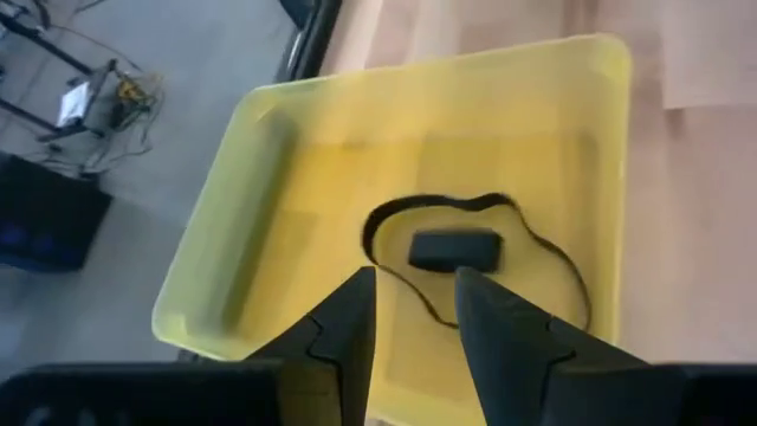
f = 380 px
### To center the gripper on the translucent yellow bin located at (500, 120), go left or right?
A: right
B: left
A

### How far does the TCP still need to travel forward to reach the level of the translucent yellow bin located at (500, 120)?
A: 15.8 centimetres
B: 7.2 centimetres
A

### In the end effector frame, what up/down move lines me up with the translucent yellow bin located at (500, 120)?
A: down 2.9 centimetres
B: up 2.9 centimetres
B

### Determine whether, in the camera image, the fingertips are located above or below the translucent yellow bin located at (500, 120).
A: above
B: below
B

